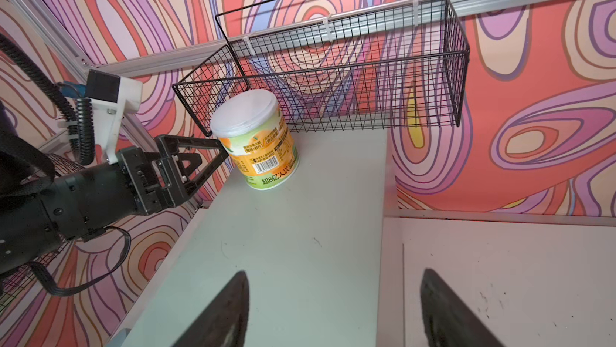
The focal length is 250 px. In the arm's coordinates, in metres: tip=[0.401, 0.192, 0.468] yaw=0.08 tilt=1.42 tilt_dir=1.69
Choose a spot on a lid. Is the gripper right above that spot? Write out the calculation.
Lid: at (245, 110)
Going straight down, the gripper lands: below the picture
Error right in the picture ≈ -0.095 m
Error up in the picture ≈ 0.191 m
Picture right, in the arm's axes = (cos(yaw), sin(yaw)) = (cos(0.08), sin(0.08)) = (0.997, 0.080)
Picture up, in the arm's axes = (-sin(yaw), cos(yaw)) = (-0.080, 0.997)
Move = error right * picture right + error up * picture up = -0.095 * (0.997, 0.080) + 0.191 * (-0.080, 0.997) = (-0.110, 0.183) m
Goal = tip + move = (0.401, 0.192) + (-0.110, 0.183) = (0.291, 0.375) m
Length of the move = sqrt((-0.110)^2 + 0.183^2) = 0.214 m
Lined up (within 0.02 m)? 0.214 >= 0.02, so no
